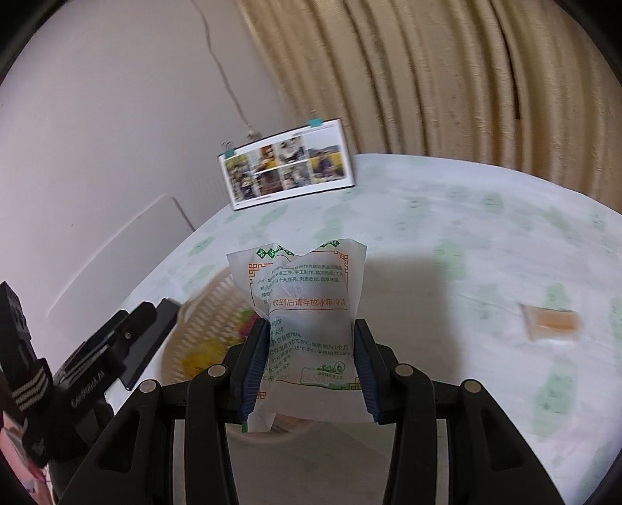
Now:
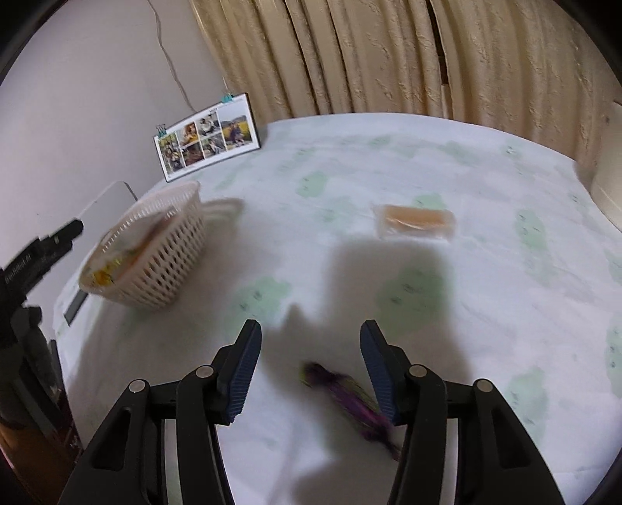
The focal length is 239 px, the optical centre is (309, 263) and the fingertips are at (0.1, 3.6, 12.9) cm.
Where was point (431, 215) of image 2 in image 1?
[569, 320]
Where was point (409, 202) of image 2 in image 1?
[544, 296]
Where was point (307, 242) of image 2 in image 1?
[474, 346]
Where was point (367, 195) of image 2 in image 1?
[510, 285]
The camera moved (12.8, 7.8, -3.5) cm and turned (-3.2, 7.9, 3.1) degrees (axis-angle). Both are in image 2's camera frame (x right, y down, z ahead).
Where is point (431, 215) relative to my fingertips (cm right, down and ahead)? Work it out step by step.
Match in image 1: (569, 320)
Lens distortion: too large to triangulate
Estimated depth ≈ 18.7 cm
Right of the camera ≈ 10.8 cm
Down from the camera ≈ -4.2 cm
Offset = (right, down, depth) - fingertips = (10.8, -4.2, 18.7) - (0.1, 3.6, 12.9) = (10.7, -7.8, 5.8) cm
Is that point where the fingertips would close? no
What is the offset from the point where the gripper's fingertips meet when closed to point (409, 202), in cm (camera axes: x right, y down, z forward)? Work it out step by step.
Match in image 1: (544, 296)
Lens distortion: too large to triangulate
Estimated depth ≈ 23.2 cm
Right of the camera ≈ 10.7 cm
Down from the camera ≈ -6.4 cm
Offset = (right, down, depth) - fingertips = (10.7, -6.4, 23.2) - (0.1, 3.6, 12.9) = (10.6, -10.0, 10.3) cm
Is that point where the fingertips would close? no
